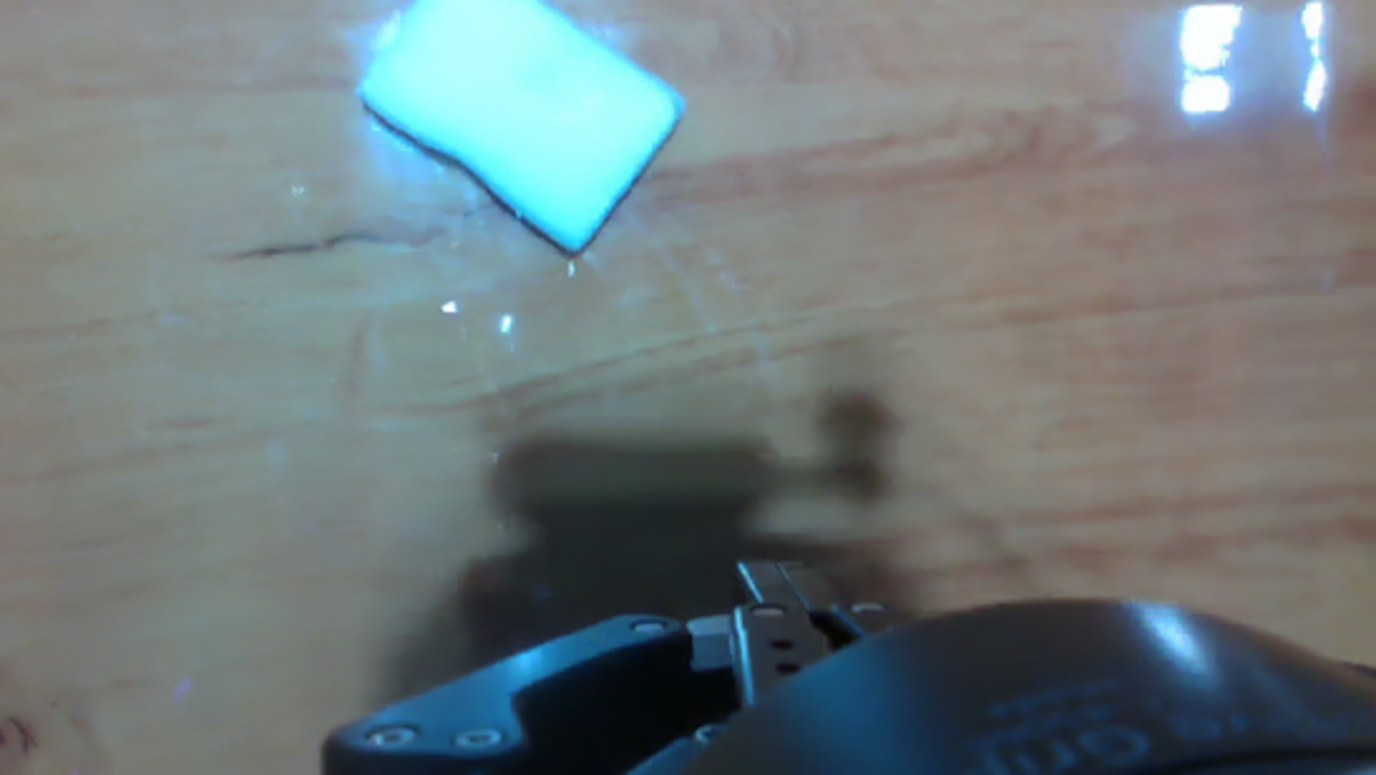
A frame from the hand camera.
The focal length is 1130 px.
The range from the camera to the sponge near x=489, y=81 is 38.8 cm.
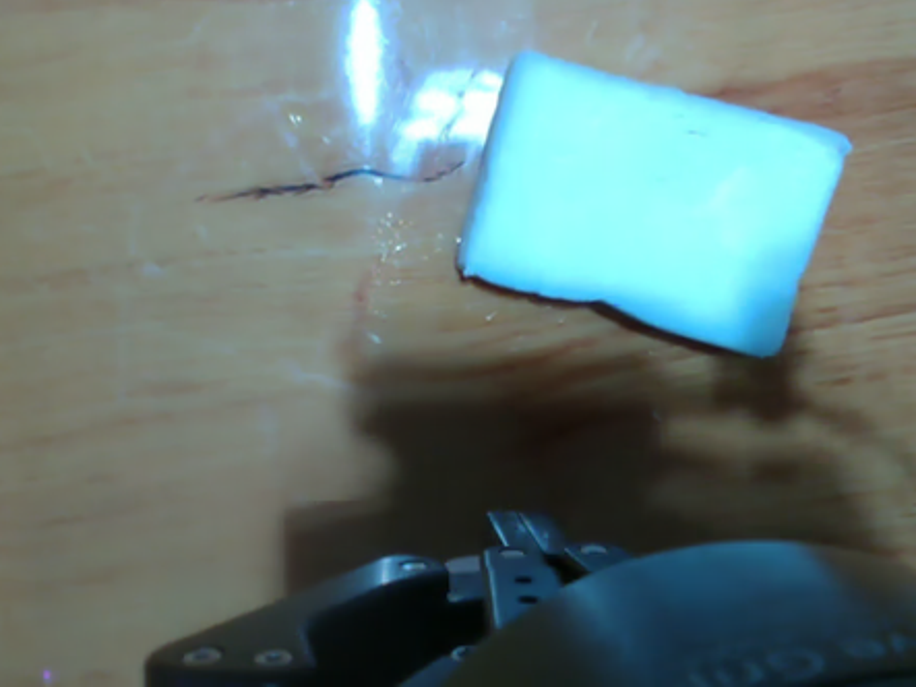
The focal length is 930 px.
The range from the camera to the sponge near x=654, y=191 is 26.2 cm.
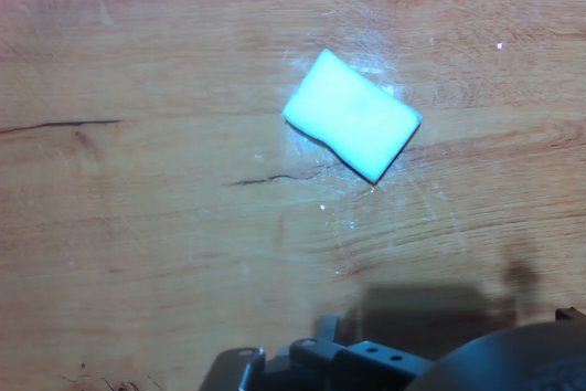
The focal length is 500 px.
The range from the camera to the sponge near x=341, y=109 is 39.8 cm.
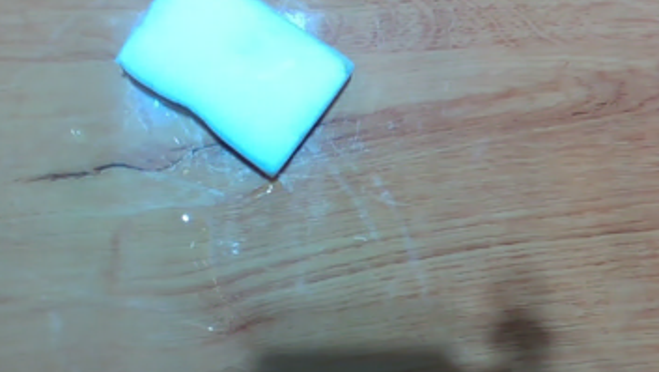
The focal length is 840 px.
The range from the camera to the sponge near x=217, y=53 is 39.8 cm.
